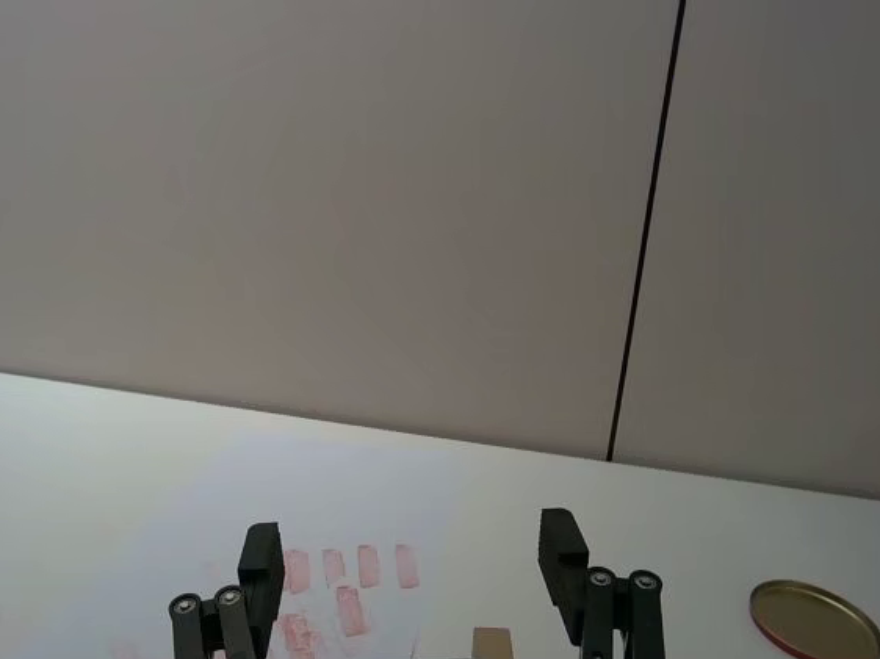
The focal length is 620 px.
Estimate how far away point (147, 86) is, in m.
0.508
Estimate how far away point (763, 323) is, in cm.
45.7
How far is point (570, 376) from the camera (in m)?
0.513
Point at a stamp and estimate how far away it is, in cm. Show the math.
Position in the image: (494, 645)
Endpoints: (473, 644), (511, 647)
Size in pixels = sqrt((511 - 473)**2 + (647 - 644)**2) = 38 px
Actual size ~ 1.8 cm
Distance from the camera = focal length * actual size / size in pixels = 620 * 1.8 / 38 = 29.4 cm
